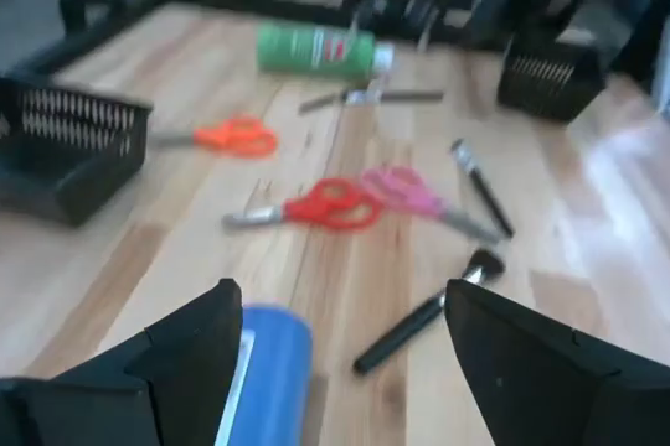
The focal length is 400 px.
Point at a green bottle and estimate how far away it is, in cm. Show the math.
Position in the image: (317, 50)
Endpoints: (257, 44), (392, 58)
Size in pixels = √((392 - 257)² + (58 - 44)²) = 136 px
True size ≈ 16.3 cm
Depth = focal length × true size / size in pixels = 400 × 16.3 / 136 = 47.9 cm
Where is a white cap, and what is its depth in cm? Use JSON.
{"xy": [382, 51], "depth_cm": 48.6}
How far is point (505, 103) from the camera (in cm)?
47.4
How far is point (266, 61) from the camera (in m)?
0.485
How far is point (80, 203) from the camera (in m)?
0.273
